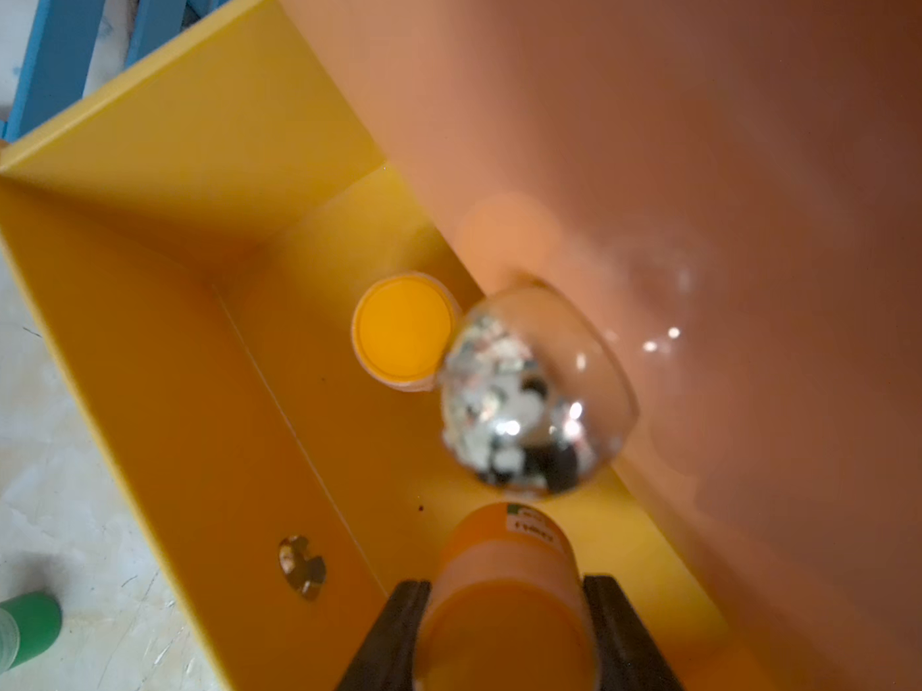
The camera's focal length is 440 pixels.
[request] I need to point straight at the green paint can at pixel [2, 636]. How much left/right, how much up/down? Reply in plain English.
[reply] Approximately 10.2 inches left and 5.2 inches down.
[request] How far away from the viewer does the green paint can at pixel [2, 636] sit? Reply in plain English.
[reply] Around 9.0 inches.
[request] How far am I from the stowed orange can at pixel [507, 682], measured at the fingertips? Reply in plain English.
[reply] About 1.0 inches straight-line.
